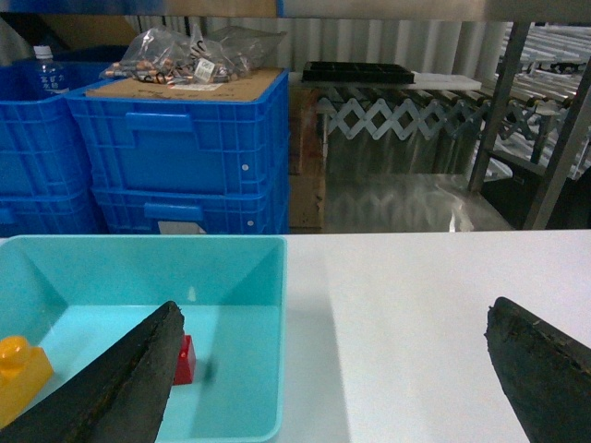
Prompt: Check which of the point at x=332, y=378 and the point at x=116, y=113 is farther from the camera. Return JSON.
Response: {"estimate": "point at x=116, y=113"}

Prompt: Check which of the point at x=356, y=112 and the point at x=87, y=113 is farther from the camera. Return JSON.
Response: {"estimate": "point at x=356, y=112"}

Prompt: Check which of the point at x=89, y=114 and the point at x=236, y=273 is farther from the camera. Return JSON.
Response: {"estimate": "point at x=89, y=114"}

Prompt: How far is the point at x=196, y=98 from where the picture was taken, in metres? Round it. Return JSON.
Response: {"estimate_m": 0.66}

